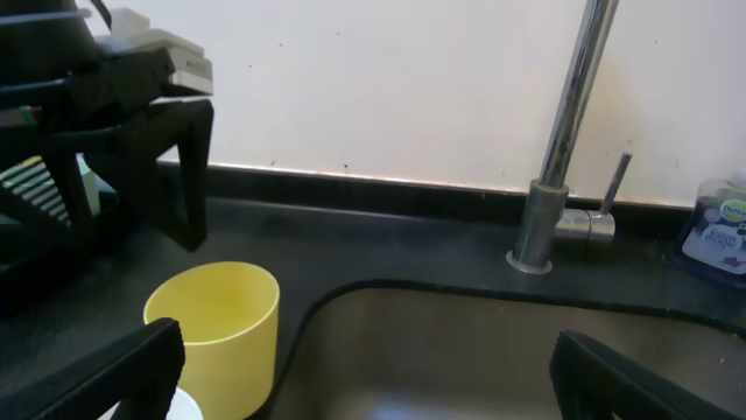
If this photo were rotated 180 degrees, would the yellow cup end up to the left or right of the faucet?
Right
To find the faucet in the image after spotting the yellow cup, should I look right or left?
Right
